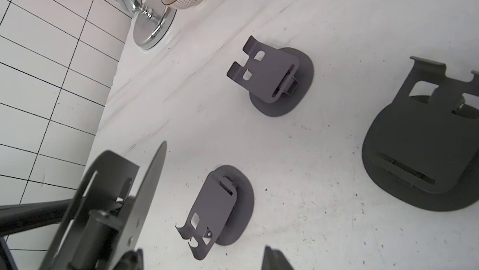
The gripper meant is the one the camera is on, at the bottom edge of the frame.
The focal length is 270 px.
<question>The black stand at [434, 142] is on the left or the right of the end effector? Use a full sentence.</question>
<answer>With respect to the fingers, the black stand at [434, 142] is located on the right.</answer>
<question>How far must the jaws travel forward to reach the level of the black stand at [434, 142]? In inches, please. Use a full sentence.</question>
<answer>The forward distance from the fingertips along the gripper's axis to the black stand at [434, 142] is 4.0 inches.</answer>
